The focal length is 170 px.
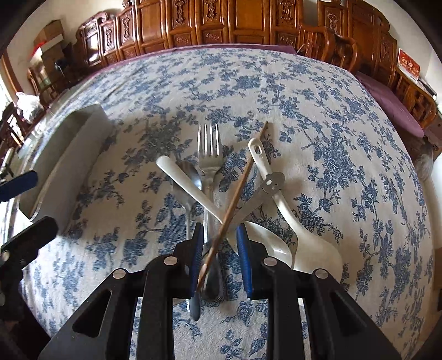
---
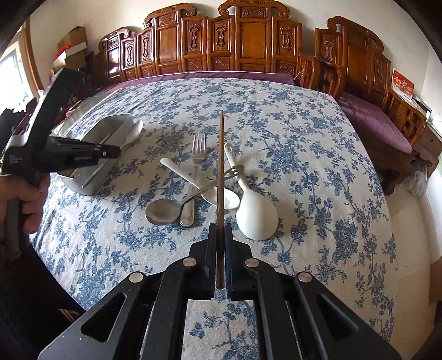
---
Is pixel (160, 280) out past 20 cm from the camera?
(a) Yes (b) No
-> (b)
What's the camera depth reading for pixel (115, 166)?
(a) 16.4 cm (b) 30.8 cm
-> (b)
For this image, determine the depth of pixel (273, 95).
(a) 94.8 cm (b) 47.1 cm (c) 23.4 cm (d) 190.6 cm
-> (b)
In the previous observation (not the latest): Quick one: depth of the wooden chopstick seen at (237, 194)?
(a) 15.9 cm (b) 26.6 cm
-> (a)
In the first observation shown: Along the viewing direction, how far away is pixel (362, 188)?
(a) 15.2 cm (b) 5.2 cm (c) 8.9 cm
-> (a)
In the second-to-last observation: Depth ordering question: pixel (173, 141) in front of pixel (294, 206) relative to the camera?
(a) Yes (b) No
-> (b)
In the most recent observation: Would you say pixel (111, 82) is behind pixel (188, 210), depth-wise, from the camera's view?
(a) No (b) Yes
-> (b)
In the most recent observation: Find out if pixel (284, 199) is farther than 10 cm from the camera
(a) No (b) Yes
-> (b)
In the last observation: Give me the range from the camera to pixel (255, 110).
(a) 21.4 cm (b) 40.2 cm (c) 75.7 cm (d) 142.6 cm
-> (b)
